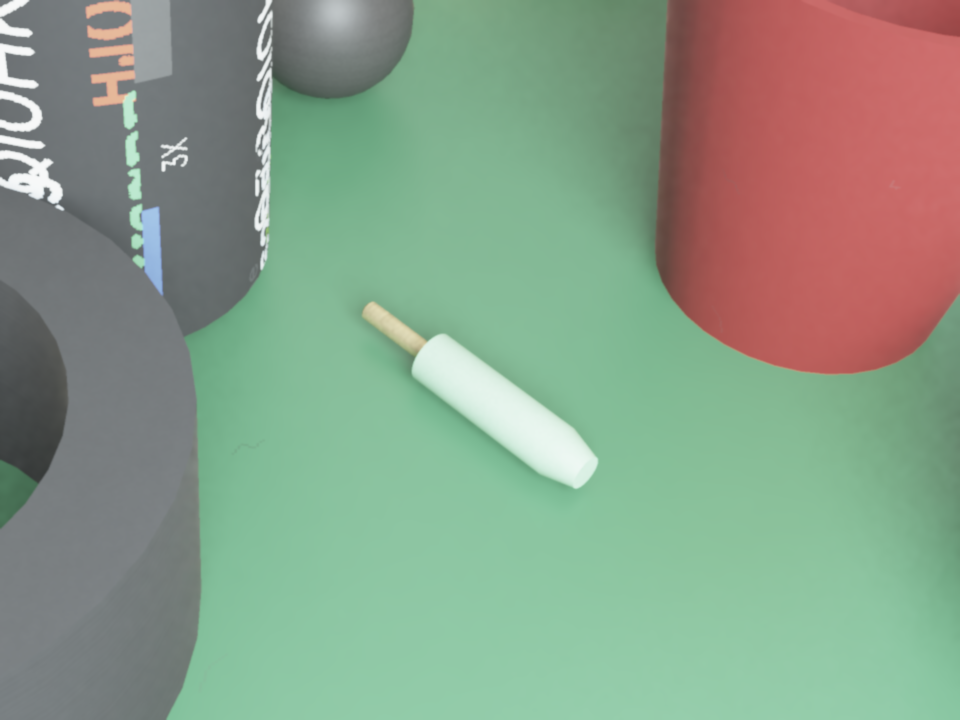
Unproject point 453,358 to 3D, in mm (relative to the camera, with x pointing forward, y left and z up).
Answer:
(297, 5, 0)

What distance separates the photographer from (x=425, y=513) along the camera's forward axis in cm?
28.3

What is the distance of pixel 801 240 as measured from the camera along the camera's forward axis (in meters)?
0.291

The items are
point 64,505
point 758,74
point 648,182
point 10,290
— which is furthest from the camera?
point 648,182

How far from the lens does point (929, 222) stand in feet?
0.929

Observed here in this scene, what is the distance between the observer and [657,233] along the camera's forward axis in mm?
334

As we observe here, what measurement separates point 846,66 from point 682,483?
8.5cm

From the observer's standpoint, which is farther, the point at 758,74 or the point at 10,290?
the point at 758,74

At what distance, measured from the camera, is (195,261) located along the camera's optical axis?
0.288m

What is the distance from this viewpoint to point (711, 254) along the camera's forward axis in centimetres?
30.9

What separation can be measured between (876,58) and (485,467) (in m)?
0.102

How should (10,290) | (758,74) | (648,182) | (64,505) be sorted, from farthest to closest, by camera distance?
(648,182), (758,74), (10,290), (64,505)

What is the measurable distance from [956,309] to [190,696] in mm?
188

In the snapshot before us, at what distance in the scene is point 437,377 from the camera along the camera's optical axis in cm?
29.7

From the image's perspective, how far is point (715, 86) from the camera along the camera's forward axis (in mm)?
281

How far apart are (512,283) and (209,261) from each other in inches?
2.74

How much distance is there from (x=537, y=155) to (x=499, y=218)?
0.026 meters

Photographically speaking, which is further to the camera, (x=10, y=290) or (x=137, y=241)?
(x=137, y=241)

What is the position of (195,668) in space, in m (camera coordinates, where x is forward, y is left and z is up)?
(0.254, 0.047, -0.051)

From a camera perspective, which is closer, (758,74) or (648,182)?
(758,74)

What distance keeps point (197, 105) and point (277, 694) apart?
100 millimetres

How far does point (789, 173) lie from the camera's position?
28.0 cm

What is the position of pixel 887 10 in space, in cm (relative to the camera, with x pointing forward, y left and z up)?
(33.4, -8.8, 7.6)
